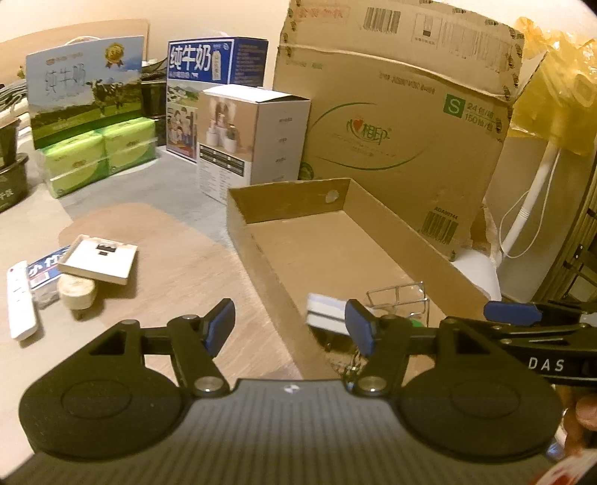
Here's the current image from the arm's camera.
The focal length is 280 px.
Q1. What's the camera's distance to the spot at <261, 71>?
[A] 80.2 cm
[B] 47.2 cm
A1. B

Q2. Does the camera see the spot at <449, 54> from a shorter distance than the spot at <114, 33>?
[A] No
[B] Yes
A2. B

Q3. Tell me the distance from the viewpoint to the spot at <253, 155>.
[A] 19.5 cm
[B] 37.8 cm
A3. B

Q4. farther from camera: the spot at <345, 353> or the spot at <483, 207>?
[A] the spot at <345, 353>
[B] the spot at <483, 207>
A4. B

Q5. Has the spot at <294, 312> got more than 40 cm of space between it and the camera?
[A] No
[B] Yes
A5. A

Q6. How far would I have to move to get from the spot at <449, 54> to the spot at <483, 207> in a straight line?
[A] 28.3 cm
[B] 45.5 cm
[C] 17.6 cm
A6. B

